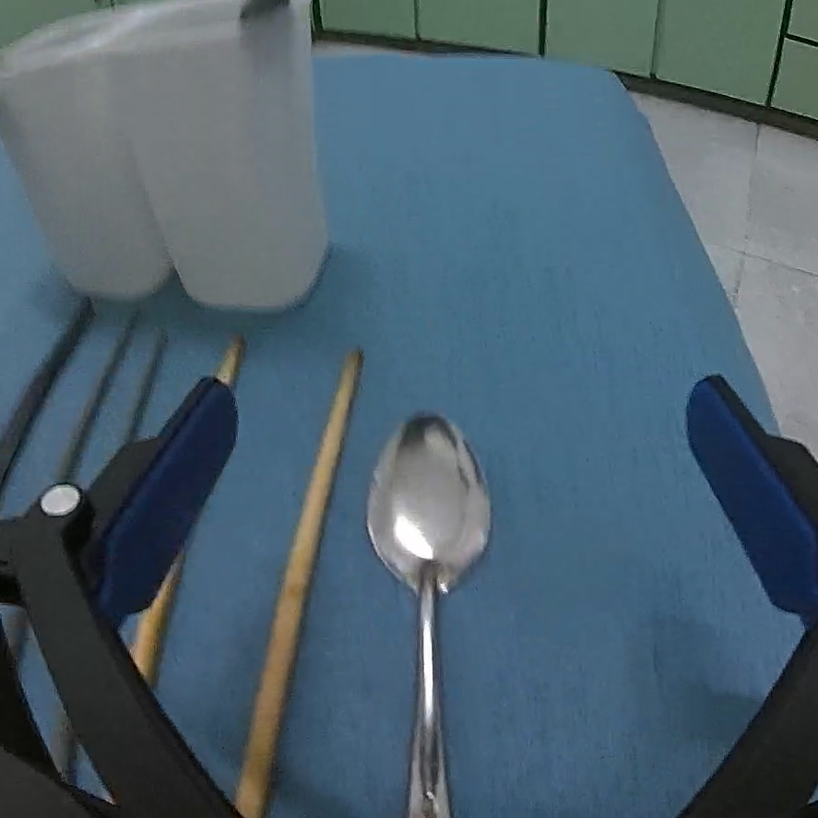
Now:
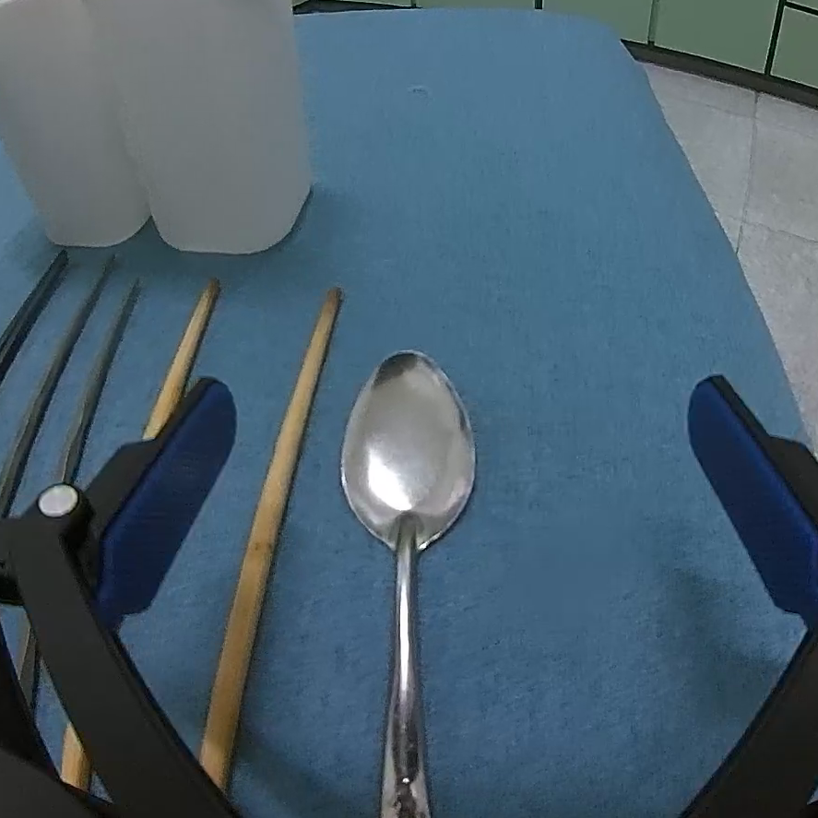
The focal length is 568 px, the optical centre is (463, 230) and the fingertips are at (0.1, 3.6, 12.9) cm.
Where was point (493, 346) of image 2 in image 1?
[505, 402]
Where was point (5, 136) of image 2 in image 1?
[27, 186]
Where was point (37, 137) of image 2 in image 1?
[63, 187]
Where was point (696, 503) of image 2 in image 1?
[692, 549]
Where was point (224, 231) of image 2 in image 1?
[246, 285]
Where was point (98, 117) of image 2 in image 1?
[121, 175]
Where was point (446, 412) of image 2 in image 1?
[464, 467]
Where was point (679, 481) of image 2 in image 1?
[678, 530]
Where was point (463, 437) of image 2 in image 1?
[480, 491]
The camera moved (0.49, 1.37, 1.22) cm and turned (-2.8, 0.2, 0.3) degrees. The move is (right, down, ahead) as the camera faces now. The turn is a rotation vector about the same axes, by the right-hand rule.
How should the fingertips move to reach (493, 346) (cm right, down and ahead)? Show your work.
Match in image 1: (505, 402)
Lens distortion: too large to triangulate
Depth by eye ≈ 18.4 cm
Right of the camera = (x − centre x) × depth / focal length = (493 − 463) × 18.4 / 568 = 1.0 cm
Down from the camera = (y − centre y) × depth / focal length = (346 − 230) × 18.4 / 568 = 3.8 cm
Offset = (right, down, depth) − fingertips = (1.0, 3.8, 18.4) − (0.1, 3.6, 12.9) = (0.9, 0.2, 5.5) cm
Between the fingers? no
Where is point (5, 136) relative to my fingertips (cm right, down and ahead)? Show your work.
Match in image 1: (27, 186)
Lens distortion: too large to triangulate
Depth by eye ≈ 19.0 cm
Right of the camera ≈ -20.6 cm
Down from the camera ≈ -4.2 cm
Offset = (right, down, depth) − fingertips = (-20.6, -4.2, 19.0) − (0.1, 3.6, 12.9) = (-20.7, -7.8, 6.1) cm
Between the fingers? no
